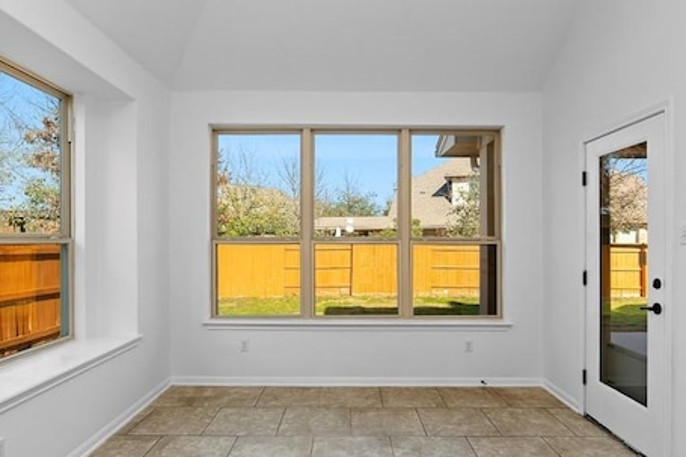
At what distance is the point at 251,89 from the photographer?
4430 mm

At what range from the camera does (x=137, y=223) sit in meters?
3.75

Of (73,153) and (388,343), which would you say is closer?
(73,153)

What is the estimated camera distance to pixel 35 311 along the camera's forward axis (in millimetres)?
3147

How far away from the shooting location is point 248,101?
14.6ft

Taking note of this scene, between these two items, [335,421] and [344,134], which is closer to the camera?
[335,421]

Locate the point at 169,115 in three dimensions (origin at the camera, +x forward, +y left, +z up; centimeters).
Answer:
(443, 161, 105)

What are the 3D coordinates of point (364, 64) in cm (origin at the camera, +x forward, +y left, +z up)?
(422, -19, 145)

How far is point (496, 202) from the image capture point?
457cm

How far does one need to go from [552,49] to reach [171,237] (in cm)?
377

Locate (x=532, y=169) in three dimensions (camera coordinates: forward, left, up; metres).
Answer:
(4.47, -1.78, 0.55)

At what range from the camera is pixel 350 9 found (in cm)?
383

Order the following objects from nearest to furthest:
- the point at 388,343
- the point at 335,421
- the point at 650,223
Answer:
the point at 650,223, the point at 335,421, the point at 388,343

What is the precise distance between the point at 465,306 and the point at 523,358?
0.71m

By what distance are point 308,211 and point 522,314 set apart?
2.24 m

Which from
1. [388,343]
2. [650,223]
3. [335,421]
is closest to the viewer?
[650,223]

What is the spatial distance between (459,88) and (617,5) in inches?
55.7

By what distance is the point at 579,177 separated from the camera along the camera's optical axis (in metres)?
3.72

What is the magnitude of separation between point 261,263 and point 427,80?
7.55 feet

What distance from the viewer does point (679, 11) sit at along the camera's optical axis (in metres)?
2.66

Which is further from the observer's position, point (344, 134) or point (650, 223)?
point (344, 134)

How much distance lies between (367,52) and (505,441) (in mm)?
3228

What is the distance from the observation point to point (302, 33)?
13.1 ft
